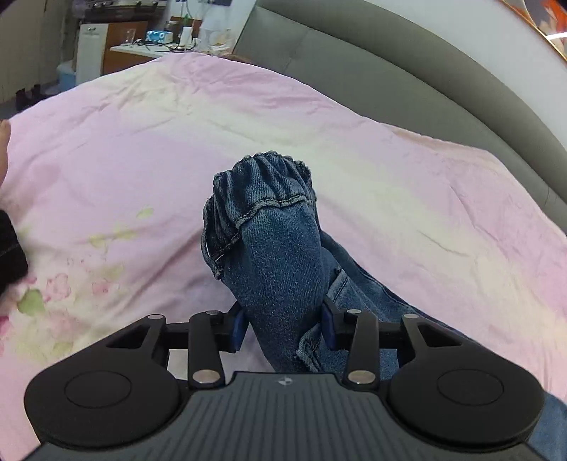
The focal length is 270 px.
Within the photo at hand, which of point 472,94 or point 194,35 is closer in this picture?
point 472,94

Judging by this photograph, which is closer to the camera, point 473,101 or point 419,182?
point 419,182

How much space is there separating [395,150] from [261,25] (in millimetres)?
866

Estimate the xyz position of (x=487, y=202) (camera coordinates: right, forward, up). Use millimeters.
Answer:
(632, 638, 101)

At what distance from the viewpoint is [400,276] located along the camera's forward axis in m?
0.35

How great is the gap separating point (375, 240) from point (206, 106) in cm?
43.2

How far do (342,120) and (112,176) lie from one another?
568mm

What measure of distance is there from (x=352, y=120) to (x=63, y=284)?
729mm

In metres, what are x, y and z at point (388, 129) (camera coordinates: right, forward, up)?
(0.322, 0.727, 0.325)

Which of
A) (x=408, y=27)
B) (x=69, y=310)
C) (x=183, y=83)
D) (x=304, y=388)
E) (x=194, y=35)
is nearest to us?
(x=304, y=388)

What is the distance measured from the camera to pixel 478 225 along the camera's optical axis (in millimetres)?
571

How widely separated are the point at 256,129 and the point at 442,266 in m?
0.43

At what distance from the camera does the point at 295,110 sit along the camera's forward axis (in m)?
0.60

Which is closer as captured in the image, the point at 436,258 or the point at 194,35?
the point at 436,258

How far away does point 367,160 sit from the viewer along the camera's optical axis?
54.8 centimetres

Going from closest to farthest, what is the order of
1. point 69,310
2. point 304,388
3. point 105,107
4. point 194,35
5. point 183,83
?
point 304,388 < point 69,310 < point 105,107 < point 183,83 < point 194,35

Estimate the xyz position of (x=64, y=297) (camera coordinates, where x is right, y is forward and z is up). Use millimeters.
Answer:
(-207, 177, -59)

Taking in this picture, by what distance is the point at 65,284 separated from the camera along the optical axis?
18.5cm

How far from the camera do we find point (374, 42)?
0.82 metres

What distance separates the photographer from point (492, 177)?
0.69 meters

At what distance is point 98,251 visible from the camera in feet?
0.72

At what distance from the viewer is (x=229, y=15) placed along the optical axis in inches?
40.59

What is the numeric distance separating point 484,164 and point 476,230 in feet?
1.23
